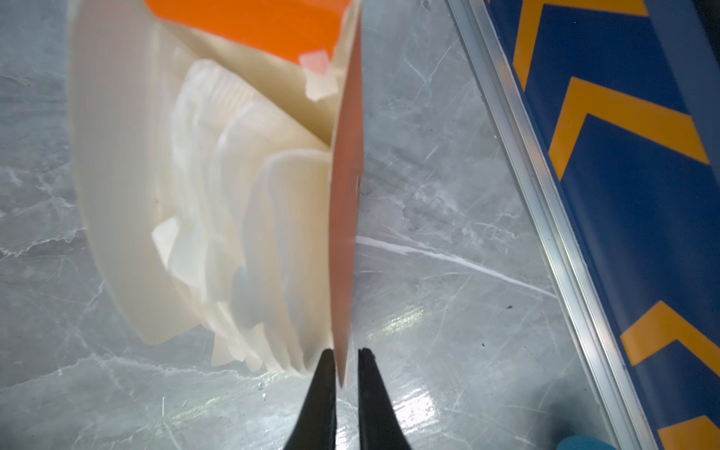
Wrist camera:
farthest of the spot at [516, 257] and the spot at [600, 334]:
spot at [600, 334]
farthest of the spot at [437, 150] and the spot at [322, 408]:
spot at [437, 150]
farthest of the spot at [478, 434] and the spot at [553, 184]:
spot at [553, 184]
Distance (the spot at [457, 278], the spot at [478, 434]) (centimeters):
10.1
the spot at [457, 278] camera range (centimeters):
17.8
